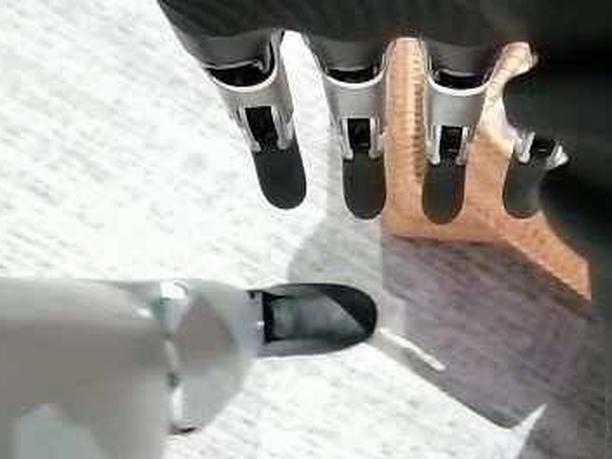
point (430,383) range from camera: 54.0 centimetres.
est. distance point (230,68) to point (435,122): 5.6 centimetres.
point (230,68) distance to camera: 13.3 centimetres.
